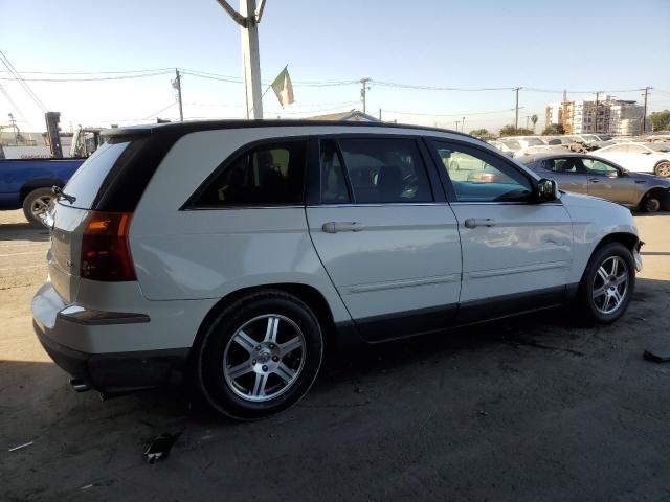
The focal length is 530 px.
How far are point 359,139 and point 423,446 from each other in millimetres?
1964

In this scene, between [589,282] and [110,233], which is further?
[589,282]

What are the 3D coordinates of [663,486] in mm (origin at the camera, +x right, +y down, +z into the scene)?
(1572, 1131, 2545)

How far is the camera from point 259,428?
316 cm

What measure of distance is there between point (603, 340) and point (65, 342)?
4.07 m

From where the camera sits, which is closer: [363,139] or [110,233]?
[110,233]

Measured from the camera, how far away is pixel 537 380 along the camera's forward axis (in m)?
3.73

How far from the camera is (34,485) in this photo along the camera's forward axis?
8.57ft

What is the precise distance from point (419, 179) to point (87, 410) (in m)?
2.69

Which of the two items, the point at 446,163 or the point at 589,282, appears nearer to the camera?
the point at 446,163

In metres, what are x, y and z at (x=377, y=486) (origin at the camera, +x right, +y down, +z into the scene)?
(0.21, 1.14, 2.57)

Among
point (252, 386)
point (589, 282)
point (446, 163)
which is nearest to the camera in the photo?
point (252, 386)

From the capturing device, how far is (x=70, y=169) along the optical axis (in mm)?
11828

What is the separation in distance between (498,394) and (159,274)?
7.49 feet

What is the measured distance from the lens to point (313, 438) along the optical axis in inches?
119

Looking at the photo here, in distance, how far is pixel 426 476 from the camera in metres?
2.65

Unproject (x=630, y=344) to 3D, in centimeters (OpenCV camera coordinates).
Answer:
(243, 77, 437)

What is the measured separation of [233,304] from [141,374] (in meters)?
0.61

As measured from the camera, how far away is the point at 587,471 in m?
2.68

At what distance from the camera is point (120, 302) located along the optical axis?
108 inches

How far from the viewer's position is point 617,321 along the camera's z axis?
16.2 feet

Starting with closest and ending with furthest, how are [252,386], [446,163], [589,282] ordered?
[252,386], [446,163], [589,282]

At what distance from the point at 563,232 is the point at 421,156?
4.88 feet
